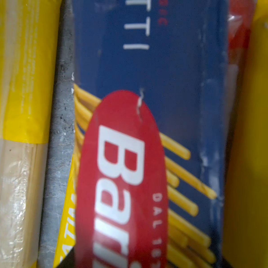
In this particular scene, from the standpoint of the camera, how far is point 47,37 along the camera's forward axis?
0.150 meters

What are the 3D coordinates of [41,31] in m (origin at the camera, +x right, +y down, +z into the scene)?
(-0.086, -0.090, 0.147)

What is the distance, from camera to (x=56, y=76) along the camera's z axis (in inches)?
6.64

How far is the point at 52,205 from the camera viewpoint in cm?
17.4

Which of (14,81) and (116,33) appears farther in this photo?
(14,81)

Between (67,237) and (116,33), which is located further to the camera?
(67,237)

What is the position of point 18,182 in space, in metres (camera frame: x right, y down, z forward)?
(-0.110, 0.044, 0.154)

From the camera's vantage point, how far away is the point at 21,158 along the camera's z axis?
0.153 metres

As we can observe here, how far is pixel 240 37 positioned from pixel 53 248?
0.819ft

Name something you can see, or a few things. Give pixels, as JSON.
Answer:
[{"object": "narrow Barilla spaghetti box", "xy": [148, 69]}]

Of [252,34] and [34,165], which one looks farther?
[34,165]

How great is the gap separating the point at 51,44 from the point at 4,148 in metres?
0.104

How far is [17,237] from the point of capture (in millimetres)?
158

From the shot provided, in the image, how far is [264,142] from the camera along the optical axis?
73 millimetres

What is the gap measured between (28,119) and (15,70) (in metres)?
0.045

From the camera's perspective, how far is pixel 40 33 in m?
0.147

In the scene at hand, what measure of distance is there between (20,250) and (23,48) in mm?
183

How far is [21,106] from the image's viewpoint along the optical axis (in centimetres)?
15.1
